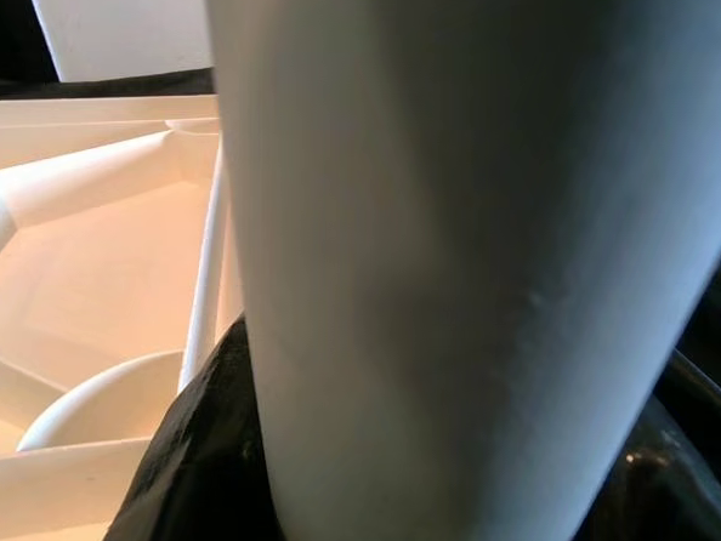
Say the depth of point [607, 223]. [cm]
5.0 centimeters.

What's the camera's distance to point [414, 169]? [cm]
4.9 centimeters.

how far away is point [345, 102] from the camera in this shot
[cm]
4.8 centimeters.

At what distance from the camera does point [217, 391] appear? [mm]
65 millimeters.

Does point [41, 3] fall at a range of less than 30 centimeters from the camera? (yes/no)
No.

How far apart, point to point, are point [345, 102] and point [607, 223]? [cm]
2.9 centimeters.

